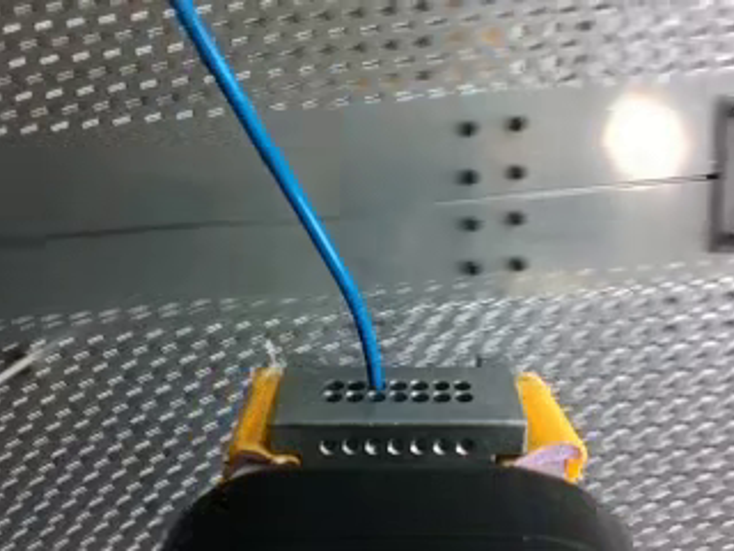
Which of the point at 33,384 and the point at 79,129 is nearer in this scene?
the point at 79,129

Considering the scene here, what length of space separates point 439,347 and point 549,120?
16.6 centimetres

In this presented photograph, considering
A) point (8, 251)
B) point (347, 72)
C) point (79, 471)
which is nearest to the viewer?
point (347, 72)

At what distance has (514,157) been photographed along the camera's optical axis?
445 millimetres

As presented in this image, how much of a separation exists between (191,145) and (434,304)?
0.19m

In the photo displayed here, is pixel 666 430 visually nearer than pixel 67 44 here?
No

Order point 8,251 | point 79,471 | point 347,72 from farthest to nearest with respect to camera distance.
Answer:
1. point 79,471
2. point 8,251
3. point 347,72

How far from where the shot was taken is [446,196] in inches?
17.79

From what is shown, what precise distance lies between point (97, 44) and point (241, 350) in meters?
0.21

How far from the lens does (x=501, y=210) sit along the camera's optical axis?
453 mm

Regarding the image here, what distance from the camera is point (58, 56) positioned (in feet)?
1.45

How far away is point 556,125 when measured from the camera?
440 millimetres

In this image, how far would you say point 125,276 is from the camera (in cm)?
47.0

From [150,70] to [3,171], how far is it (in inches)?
4.63

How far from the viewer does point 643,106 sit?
436mm

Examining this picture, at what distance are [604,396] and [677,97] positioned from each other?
204 millimetres

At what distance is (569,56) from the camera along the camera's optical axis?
43.1cm

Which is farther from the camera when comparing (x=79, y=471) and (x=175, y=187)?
(x=79, y=471)

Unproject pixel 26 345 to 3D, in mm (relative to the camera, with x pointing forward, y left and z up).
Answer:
(482, 233, -48)

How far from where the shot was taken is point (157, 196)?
45.8 cm

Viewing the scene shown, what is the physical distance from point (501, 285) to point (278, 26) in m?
0.22

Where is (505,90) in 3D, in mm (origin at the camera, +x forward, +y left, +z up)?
(437, -87, 116)

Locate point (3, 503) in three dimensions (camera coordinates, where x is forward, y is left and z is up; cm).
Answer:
(50.7, 26.3, -16.6)
